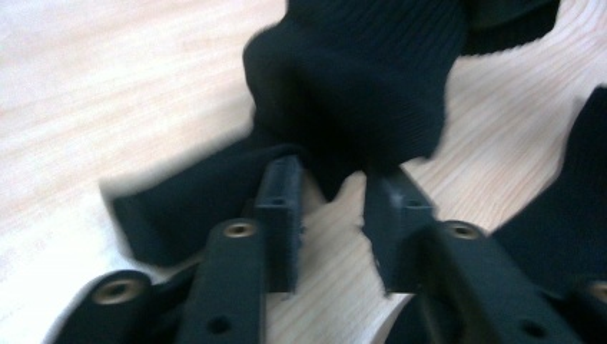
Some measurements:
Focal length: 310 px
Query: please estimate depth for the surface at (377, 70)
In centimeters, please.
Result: 8 centimeters
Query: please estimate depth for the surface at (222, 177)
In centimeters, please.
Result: 10 centimeters
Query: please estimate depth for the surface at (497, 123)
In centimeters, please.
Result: 19 centimeters
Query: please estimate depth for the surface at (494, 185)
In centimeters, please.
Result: 17 centimeters
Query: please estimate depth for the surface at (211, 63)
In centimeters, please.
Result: 20 centimeters
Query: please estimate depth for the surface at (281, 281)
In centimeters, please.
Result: 7 centimeters
